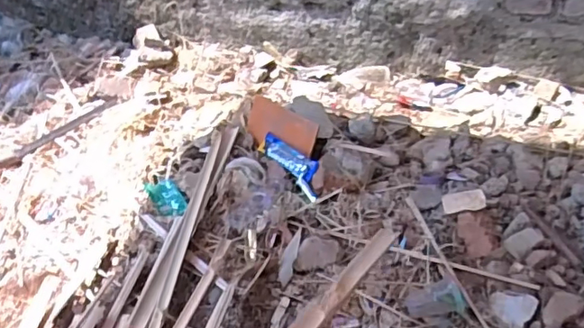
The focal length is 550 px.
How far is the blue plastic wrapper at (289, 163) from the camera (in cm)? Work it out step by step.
Opposite edges: (264, 141), (317, 196)
Actual span ≈ 15.9 cm
Apparent span = √((317 - 264)² + (196 - 141)²) = 76 px
Depth = focal length · actual span / apparent span = 550 · 15.9 / 76 = 115.1 cm
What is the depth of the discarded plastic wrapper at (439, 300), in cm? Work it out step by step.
Opposite edges: (403, 303), (467, 303)
Actual span ≈ 10.8 cm
Apparent span = 467 - 403 = 64 px
Depth = focal length · actual span / apparent span = 550 · 10.8 / 64 = 92.8 cm
